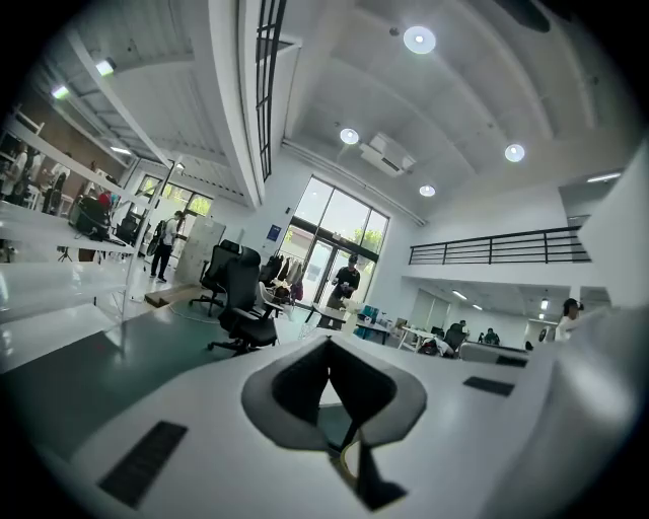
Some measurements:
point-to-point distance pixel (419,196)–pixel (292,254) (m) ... 5.54
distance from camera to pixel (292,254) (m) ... 4.69
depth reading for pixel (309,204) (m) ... 4.95
